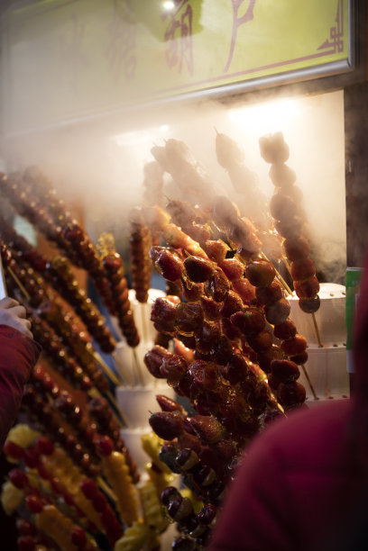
The scene depth at the candied hawthorn skewer at (290, 221) is 80 cm.
Edge to edge, the candied hawthorn skewer at (290, 221) spans 3 cm.
